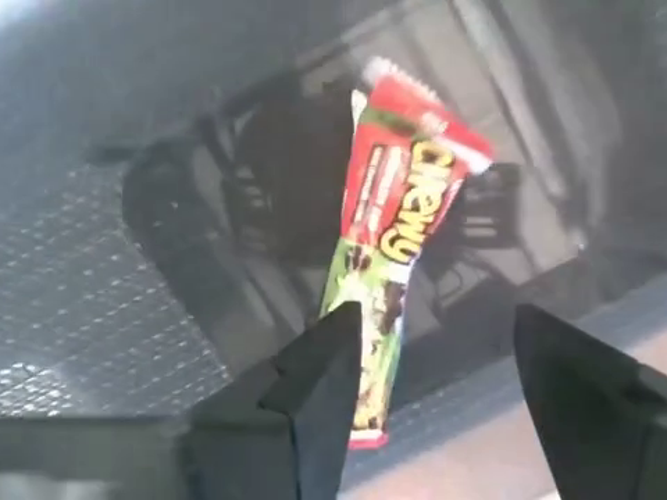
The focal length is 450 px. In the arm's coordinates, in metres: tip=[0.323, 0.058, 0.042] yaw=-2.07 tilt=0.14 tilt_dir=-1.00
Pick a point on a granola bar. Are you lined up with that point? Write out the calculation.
Granola bar: at (399, 228)
Where the gripper would land: (421, 265)
Gap right in the picture ≈ -0.010 m
Gap up in the picture ≈ 0.020 m
Picture right, in the arm's axes = (cos(yaw), sin(yaw)) = (cos(-2.07), sin(-2.07)) = (-0.479, -0.878)
Picture up, in the arm's axes = (-sin(yaw), cos(yaw)) = (0.878, -0.479)
Move = gap right * picture right + gap up * picture up = -0.010 * (-0.479, -0.878) + 0.020 * (0.878, -0.479) = (0.022, -0.001) m
New position = tip + move = (0.323, 0.058) + (0.022, -0.001) = (0.345, 0.057) m
Distance to move = sqrt(0.022^2 + (-0.001)^2) = 0.022 m
Lined up (within 0.02 m)? 0.022 >= 0.02, so no
